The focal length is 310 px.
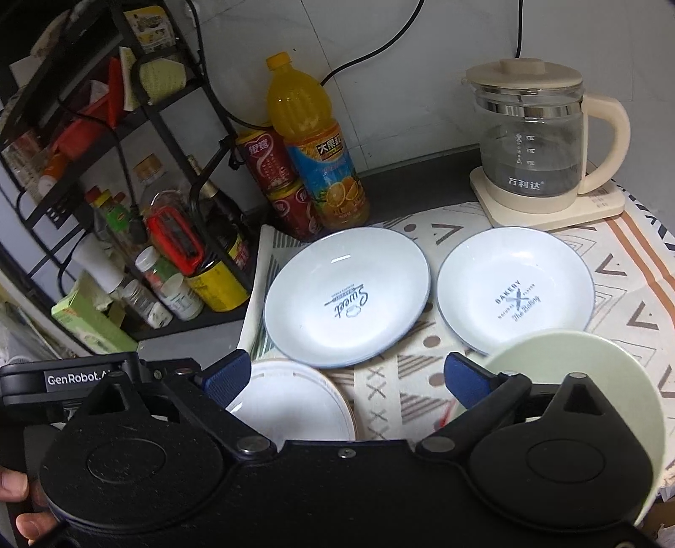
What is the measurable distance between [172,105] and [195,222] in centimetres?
24.5

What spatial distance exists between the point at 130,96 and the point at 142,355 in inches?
17.56

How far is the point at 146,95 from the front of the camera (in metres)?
0.244

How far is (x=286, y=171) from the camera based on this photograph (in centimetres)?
45.6

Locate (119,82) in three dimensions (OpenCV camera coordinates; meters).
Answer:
(-0.250, -0.217, 0.226)

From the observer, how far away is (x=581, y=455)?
1.69 inches

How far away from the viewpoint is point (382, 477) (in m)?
0.049

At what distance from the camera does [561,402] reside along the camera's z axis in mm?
66

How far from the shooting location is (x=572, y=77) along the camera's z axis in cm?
23.2

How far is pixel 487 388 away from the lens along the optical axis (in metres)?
0.097

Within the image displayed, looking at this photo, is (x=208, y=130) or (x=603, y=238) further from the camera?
(x=208, y=130)

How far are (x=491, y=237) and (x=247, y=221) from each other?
0.368 metres

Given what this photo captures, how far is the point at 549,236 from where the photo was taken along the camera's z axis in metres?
0.315

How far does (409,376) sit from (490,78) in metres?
0.345

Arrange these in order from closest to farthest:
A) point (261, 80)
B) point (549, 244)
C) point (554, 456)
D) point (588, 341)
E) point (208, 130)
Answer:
point (554, 456) < point (588, 341) < point (549, 244) < point (261, 80) < point (208, 130)

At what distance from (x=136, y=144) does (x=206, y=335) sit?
0.362 m

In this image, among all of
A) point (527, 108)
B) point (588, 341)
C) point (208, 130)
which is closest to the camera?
point (588, 341)

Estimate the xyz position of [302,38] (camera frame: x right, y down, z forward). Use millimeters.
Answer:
(-63, -346, 351)

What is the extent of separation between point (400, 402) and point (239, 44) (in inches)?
20.21

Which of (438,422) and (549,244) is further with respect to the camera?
(549,244)

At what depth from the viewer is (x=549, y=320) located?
0.284 m

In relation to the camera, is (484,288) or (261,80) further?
(261,80)

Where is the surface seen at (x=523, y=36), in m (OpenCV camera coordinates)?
(0.277, -0.383, 0.323)
